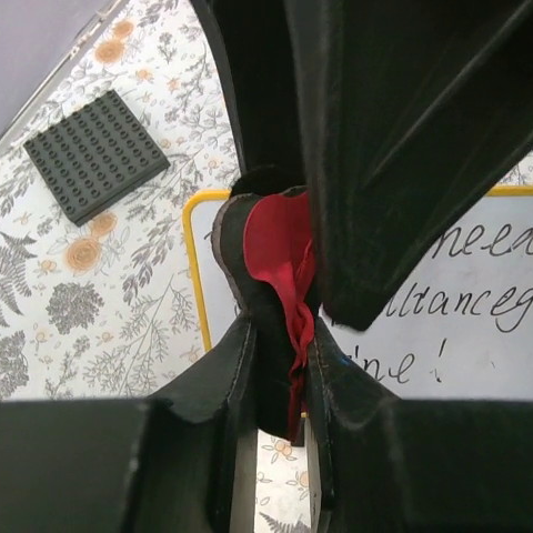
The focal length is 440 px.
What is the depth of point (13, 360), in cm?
45.0
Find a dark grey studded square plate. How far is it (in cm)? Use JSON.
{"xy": [98, 156], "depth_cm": 50.2}
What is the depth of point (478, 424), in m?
0.033
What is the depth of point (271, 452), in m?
0.400
